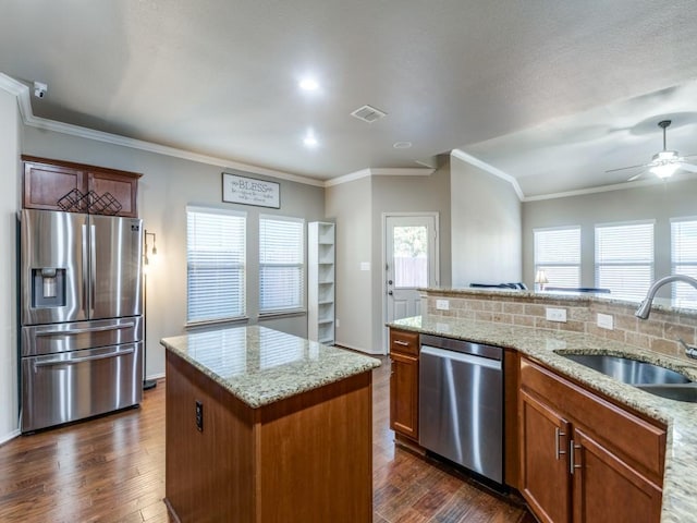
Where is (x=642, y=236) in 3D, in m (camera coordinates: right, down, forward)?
(5.17, -0.43, 5.89)

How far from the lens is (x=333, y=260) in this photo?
222 inches

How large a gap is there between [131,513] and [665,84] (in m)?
4.70

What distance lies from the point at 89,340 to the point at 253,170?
291 centimetres

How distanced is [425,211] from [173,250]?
345 centimetres

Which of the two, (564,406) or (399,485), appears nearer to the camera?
(564,406)

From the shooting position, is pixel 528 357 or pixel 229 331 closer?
pixel 528 357

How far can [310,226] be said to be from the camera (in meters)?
5.46

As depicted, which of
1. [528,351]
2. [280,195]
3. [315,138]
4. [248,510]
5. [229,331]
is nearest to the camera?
[248,510]

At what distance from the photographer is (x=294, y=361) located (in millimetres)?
1514

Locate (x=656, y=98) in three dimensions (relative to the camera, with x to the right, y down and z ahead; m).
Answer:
(2.97, -1.57, 3.23)

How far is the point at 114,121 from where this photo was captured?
129 inches

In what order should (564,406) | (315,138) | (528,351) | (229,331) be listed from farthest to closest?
(315,138) > (229,331) > (528,351) > (564,406)

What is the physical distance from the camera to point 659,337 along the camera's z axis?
1670mm

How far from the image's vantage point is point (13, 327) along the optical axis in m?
2.68

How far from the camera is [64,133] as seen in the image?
3371mm

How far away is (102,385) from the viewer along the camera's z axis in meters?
3.02

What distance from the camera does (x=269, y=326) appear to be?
5.04 metres

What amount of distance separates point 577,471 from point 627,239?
20.6ft

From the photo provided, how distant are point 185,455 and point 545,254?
729cm

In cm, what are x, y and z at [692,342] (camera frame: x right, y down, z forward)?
(156, 37, 152)

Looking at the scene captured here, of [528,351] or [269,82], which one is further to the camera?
[269,82]

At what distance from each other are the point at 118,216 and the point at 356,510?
333 cm
